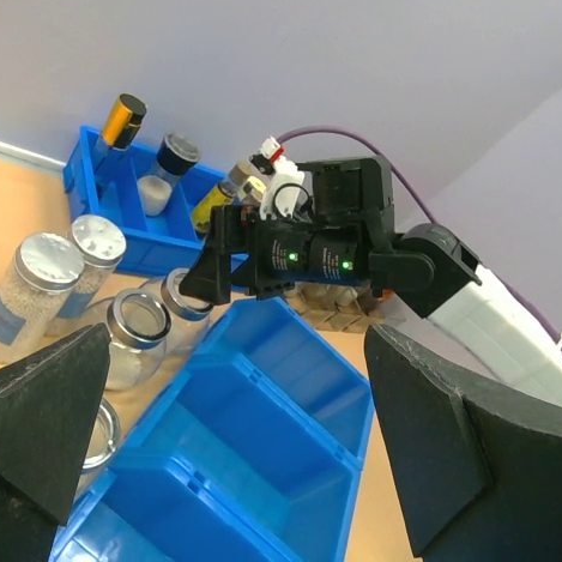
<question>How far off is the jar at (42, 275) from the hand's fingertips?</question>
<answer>Roughly 11.9 inches</answer>
